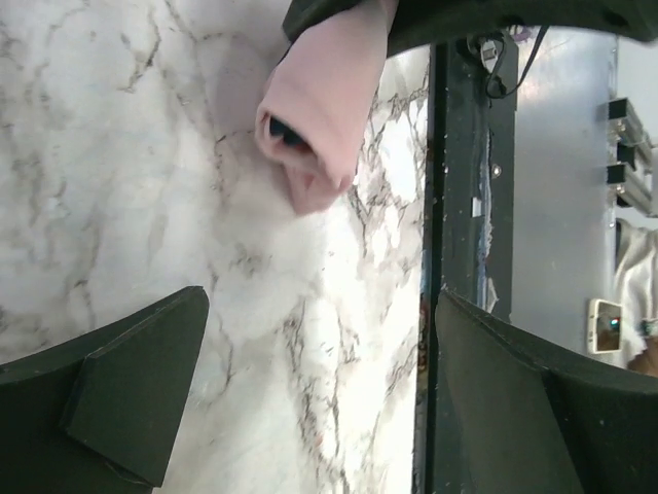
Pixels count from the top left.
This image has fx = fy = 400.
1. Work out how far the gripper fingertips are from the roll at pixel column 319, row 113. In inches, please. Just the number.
2.6
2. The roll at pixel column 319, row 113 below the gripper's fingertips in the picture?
no
